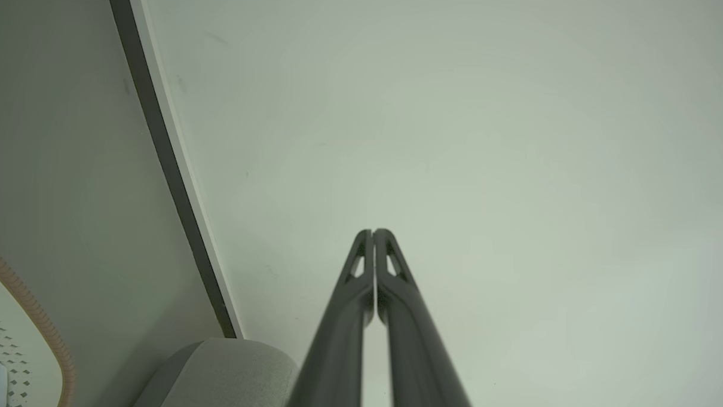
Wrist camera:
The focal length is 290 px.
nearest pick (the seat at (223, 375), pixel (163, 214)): seat at (223, 375)
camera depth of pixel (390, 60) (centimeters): 55.5
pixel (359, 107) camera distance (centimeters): 59.6
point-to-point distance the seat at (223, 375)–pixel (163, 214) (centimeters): 39.1
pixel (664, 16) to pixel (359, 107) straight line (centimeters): 57.8
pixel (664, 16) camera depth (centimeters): 48.5
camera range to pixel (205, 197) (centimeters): 71.2
